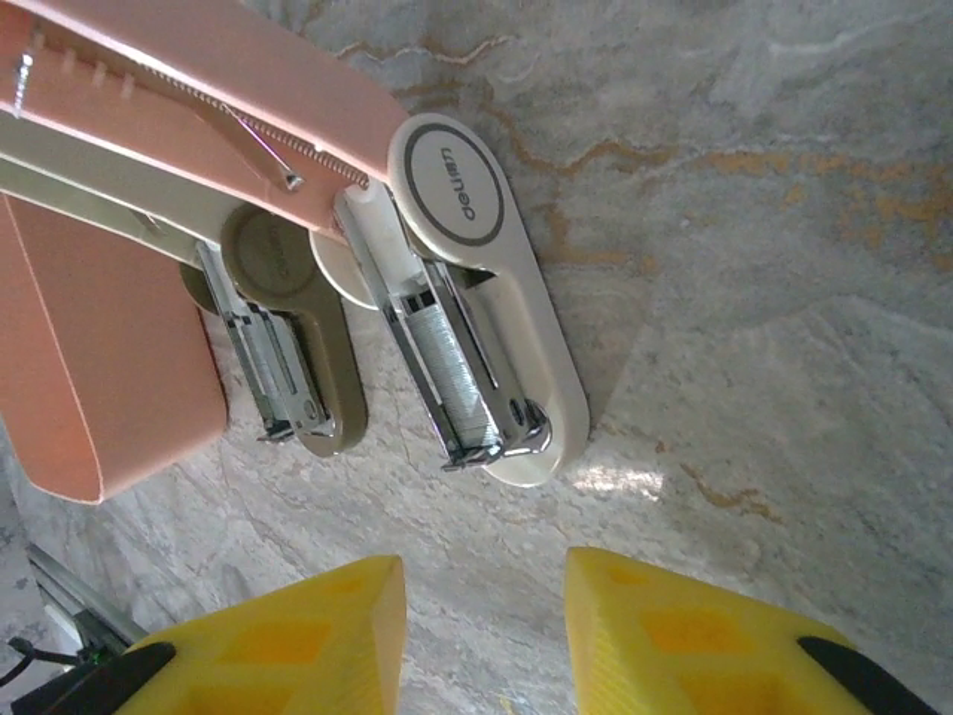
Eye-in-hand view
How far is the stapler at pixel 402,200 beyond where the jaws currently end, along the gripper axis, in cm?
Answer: 2 cm forward.
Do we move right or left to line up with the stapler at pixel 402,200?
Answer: Pretty sure it's left.
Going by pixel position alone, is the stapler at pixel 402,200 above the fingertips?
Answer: Yes.
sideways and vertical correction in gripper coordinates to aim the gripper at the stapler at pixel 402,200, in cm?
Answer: The gripper should go 1 cm left and 6 cm up.
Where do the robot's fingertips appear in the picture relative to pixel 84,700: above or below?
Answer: The robot's fingertips appear above pixel 84,700 in the picture.
